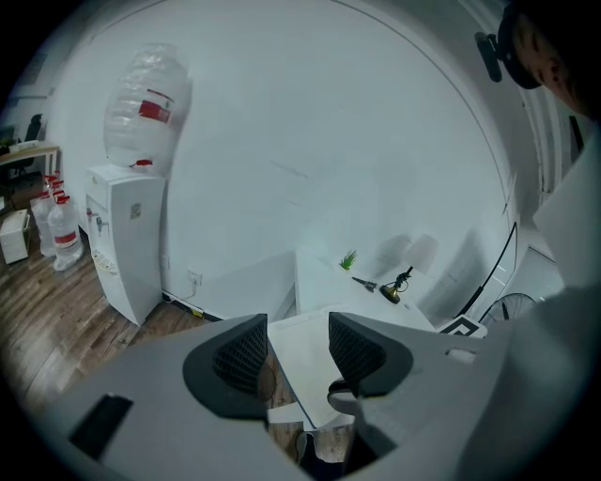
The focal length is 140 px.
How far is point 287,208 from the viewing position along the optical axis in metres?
0.583

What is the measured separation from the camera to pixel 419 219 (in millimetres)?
637

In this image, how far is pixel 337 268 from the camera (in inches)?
26.55

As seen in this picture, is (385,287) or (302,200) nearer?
(302,200)

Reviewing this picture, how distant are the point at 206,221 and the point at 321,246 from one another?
54.8 centimetres

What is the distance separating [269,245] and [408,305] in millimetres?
887

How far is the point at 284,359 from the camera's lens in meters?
0.208

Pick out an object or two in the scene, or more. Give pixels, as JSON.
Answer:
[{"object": "notebook", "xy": [305, 362]}]

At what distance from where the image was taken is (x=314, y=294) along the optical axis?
42.3 centimetres

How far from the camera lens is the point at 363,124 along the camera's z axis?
465mm

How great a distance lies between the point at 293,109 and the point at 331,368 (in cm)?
79.7

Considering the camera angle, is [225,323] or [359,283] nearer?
[225,323]

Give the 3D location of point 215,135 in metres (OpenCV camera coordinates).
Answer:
(-0.342, -0.427, 0.450)

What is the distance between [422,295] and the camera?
87.7 centimetres

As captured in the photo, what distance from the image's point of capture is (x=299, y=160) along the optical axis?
51.5cm

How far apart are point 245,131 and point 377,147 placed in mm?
552

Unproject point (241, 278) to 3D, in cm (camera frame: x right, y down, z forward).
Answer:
(-30.1, 19.8, 69.5)
